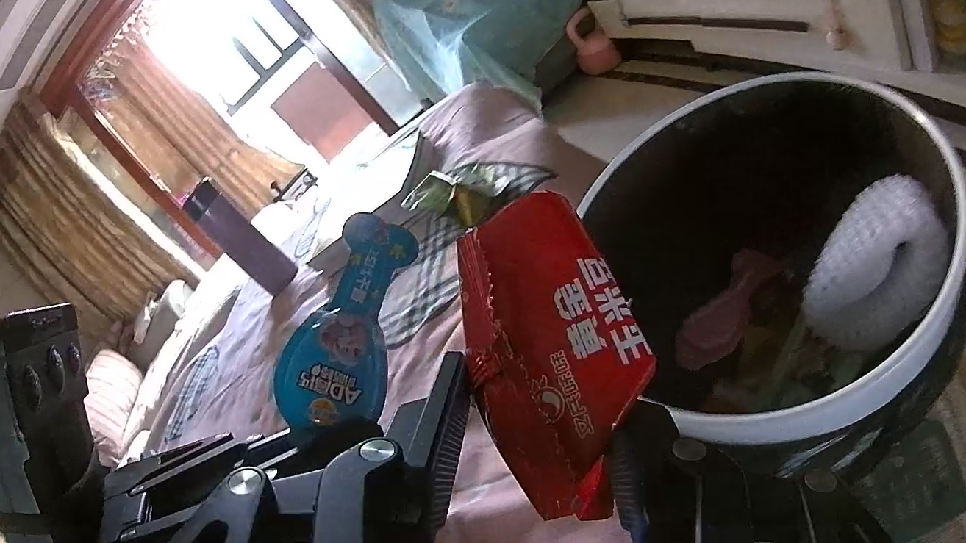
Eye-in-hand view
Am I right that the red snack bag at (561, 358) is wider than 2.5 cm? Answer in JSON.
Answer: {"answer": true}
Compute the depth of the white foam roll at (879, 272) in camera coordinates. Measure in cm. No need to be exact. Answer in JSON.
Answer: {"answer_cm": 14}
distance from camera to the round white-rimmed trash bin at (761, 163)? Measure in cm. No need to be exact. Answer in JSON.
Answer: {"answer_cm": 25}
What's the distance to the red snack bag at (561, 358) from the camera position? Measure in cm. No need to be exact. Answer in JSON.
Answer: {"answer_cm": 9}
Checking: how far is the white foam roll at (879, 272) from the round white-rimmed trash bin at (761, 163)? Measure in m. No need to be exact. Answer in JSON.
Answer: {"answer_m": 0.12}
